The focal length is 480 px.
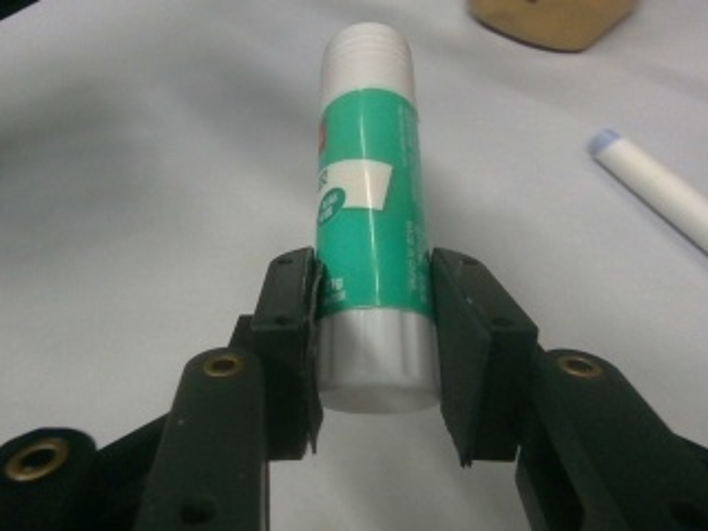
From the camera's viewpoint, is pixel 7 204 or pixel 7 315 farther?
pixel 7 204

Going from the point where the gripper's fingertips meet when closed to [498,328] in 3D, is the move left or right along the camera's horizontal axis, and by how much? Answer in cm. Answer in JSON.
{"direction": "right", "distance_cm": 1.8}

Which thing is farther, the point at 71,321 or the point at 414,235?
the point at 71,321

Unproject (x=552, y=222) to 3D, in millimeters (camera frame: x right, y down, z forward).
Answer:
(75, -17, 188)

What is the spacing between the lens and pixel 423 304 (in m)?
0.080

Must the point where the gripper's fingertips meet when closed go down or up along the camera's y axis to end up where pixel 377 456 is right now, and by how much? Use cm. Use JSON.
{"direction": "down", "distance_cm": 5.3}

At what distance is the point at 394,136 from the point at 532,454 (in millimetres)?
59

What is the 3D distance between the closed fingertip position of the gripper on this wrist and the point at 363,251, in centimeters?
3.4

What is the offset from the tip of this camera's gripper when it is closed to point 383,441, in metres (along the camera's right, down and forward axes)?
(0.007, 0.049, 0.040)

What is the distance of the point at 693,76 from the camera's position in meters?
0.218

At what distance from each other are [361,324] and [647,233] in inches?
5.88

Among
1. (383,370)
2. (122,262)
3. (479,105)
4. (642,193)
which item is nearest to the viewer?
(383,370)

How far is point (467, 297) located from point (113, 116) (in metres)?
0.265

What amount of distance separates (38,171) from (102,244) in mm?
78

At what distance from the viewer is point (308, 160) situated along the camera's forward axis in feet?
0.740

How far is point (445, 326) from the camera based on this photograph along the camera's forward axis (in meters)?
0.079

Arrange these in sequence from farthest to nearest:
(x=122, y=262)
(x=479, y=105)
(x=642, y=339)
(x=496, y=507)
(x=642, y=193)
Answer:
1. (x=479, y=105)
2. (x=122, y=262)
3. (x=642, y=193)
4. (x=642, y=339)
5. (x=496, y=507)

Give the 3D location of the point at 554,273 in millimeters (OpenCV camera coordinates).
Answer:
(71, 3, 176)

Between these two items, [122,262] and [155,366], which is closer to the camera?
[155,366]

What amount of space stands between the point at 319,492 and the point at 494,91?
0.190 metres

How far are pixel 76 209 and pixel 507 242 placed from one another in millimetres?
203

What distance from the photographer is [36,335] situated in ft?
0.635

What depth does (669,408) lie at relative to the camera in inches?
5.80

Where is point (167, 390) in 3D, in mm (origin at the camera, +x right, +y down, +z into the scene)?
(-69, 46, 172)

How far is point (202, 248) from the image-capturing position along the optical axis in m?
0.206

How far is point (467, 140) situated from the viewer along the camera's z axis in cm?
21.7

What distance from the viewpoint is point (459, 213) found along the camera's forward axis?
0.645ft
